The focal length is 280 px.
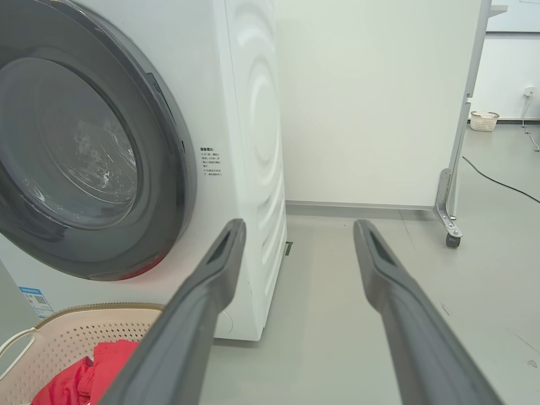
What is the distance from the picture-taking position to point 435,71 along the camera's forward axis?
0.792m

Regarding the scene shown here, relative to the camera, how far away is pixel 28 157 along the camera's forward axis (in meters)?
0.523

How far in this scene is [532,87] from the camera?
2174 millimetres

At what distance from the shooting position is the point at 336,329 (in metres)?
0.610

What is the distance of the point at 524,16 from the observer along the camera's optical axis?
2058 millimetres

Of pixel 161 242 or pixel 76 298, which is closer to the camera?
pixel 161 242

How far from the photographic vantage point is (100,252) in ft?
1.663

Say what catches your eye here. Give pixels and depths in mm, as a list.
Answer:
- caster (452, 238): 799 mm

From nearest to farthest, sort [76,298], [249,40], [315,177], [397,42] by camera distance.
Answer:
[249,40]
[76,298]
[397,42]
[315,177]

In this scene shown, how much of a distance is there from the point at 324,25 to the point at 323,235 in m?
0.664

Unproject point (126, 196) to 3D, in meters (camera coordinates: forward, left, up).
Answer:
(0.502, 0.252, 0.010)

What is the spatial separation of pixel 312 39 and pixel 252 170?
566 mm

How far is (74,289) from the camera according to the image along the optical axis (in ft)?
1.971

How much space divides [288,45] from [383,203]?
616mm

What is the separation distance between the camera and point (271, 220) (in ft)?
2.204

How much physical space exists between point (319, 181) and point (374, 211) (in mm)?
276

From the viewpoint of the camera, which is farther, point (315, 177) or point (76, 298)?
point (315, 177)

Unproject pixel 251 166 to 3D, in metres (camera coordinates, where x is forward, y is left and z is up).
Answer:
(0.491, 0.033, 0.062)
